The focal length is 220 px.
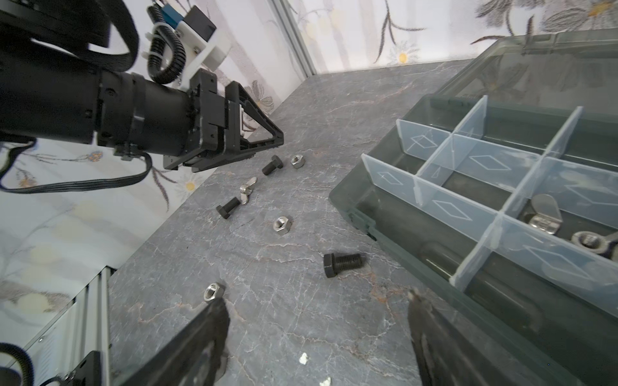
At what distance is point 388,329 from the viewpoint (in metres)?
0.20

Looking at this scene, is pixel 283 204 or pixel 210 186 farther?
pixel 210 186

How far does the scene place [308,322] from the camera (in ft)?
0.76

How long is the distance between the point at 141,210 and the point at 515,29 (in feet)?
2.68

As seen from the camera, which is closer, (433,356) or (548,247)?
(433,356)

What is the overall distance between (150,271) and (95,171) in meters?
0.23

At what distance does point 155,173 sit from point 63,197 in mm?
152

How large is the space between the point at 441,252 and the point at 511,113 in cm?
16.0

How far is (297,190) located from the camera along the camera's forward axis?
37.1 centimetres

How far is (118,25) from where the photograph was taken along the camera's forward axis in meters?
0.14

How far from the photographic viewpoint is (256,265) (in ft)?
1.02

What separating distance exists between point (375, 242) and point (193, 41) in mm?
275

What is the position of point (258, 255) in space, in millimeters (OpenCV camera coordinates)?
(-87, 97, 322)

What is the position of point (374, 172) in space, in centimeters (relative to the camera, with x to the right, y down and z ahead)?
(7.2, -1.5, 27.4)

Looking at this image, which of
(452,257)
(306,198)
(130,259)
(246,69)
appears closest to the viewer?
(452,257)

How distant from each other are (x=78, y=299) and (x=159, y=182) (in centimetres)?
26.8

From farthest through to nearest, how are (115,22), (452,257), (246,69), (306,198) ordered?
(246,69) > (306,198) > (452,257) > (115,22)

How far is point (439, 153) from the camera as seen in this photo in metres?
0.23

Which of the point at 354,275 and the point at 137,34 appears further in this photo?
the point at 354,275

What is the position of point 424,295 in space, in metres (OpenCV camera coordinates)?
(0.099, 0.095, 0.202)

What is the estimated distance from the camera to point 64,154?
0.41 metres

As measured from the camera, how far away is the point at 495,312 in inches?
6.81

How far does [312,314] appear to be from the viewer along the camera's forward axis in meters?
0.24
